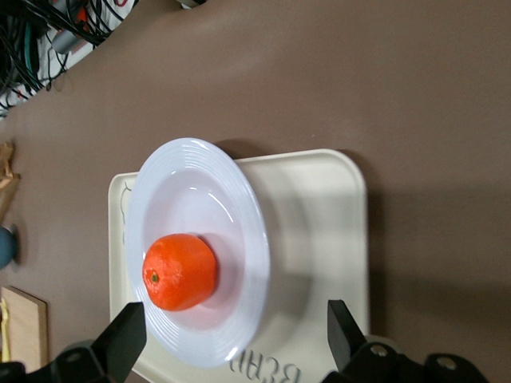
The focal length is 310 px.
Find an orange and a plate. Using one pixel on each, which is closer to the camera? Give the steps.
Orange: pixel (180, 271), depth ≈ 27.6 cm
Plate: pixel (184, 183), depth ≈ 33.3 cm
Compare the depths: 27.6 < 33.3
Closer to the camera: orange
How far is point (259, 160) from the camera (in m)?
0.283
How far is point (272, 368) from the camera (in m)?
0.278
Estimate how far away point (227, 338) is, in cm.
27.5
